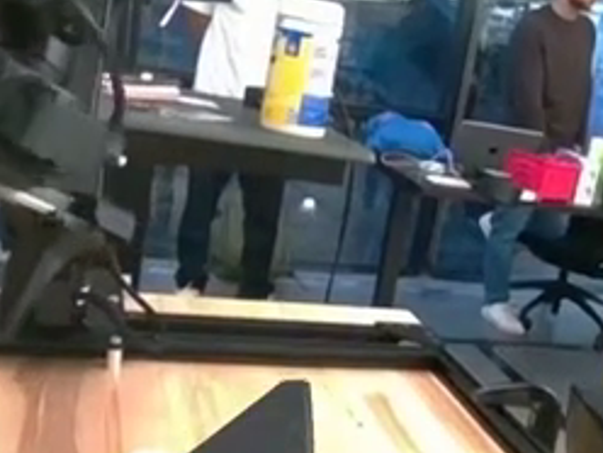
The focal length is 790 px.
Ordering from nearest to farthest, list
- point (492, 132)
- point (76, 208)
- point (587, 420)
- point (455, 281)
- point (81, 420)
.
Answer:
point (587, 420)
point (76, 208)
point (81, 420)
point (492, 132)
point (455, 281)

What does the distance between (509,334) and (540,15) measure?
53.26 inches

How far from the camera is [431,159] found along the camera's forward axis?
2.966m

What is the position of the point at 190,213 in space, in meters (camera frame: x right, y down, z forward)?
(-0.419, -0.047, 3.138)

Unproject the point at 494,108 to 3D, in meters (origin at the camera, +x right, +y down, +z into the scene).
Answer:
(0.884, -0.533, 3.564)

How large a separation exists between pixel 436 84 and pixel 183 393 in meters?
3.098

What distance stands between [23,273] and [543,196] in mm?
2482

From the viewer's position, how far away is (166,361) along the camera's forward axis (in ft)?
2.364

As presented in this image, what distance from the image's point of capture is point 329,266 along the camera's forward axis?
11.233 ft

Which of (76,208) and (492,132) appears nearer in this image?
(76,208)

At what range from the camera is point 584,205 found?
2.694 meters

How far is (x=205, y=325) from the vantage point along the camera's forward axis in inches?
30.64

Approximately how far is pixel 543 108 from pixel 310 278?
1198 mm

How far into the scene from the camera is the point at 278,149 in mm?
1271

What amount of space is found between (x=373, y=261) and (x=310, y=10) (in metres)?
2.217

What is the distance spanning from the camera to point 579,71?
3125 mm

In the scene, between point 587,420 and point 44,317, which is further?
point 44,317

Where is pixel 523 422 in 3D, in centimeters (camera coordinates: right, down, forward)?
(19.3, 16.9, 66.0)

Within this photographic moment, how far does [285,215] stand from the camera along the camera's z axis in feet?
11.055

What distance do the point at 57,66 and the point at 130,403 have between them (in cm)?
27.0

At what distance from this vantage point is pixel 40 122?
449mm

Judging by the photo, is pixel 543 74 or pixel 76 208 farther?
pixel 543 74

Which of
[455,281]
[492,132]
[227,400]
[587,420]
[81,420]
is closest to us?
[587,420]
